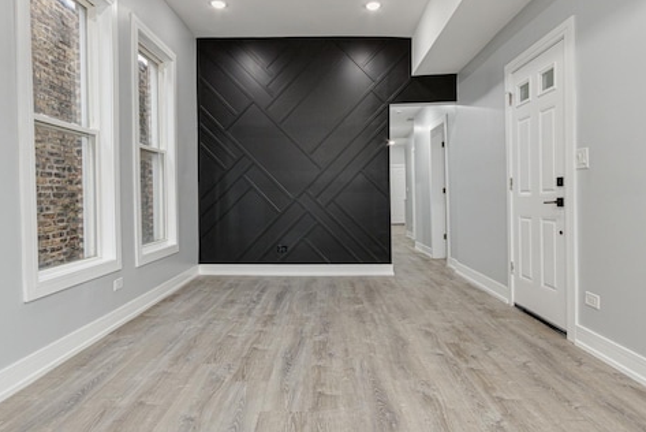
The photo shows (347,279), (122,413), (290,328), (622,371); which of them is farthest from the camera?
(347,279)

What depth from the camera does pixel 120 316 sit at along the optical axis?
3220 mm

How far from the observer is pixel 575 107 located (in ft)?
8.94

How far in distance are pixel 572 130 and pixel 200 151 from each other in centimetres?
410

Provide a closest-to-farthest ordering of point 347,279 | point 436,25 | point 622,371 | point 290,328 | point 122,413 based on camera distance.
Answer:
point 122,413 → point 622,371 → point 290,328 → point 436,25 → point 347,279

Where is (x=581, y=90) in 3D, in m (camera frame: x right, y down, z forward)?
(1.71, -0.83, 2.67)

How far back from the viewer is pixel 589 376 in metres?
2.29

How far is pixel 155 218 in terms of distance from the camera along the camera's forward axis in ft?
14.2

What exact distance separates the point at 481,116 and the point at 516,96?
2.65 feet

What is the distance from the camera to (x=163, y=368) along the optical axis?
241 centimetres

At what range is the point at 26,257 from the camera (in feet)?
7.16

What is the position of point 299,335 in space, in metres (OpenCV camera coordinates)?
(-0.17, 0.86, 2.98)

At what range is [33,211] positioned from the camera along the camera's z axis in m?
2.23

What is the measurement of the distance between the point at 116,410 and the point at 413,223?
742cm

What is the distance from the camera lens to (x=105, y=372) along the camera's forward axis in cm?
236

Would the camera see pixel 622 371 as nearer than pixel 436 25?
Yes

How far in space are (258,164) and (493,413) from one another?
3963 millimetres

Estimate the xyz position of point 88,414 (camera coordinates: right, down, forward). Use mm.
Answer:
(-1080, 910, 1900)

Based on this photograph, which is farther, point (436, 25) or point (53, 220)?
point (436, 25)

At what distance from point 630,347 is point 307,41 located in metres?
4.50

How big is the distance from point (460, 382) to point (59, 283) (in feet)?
7.84

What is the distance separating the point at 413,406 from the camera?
196 centimetres
